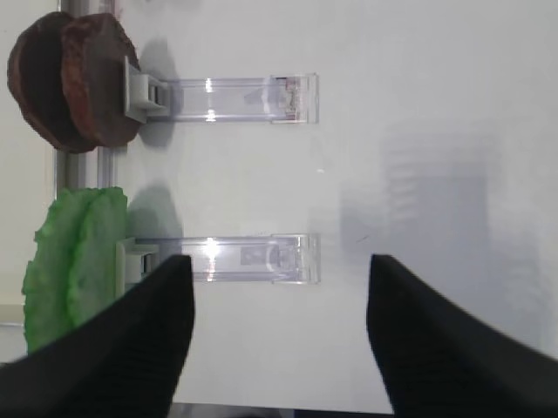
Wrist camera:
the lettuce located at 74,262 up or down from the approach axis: down
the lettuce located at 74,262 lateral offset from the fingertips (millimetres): left by 116
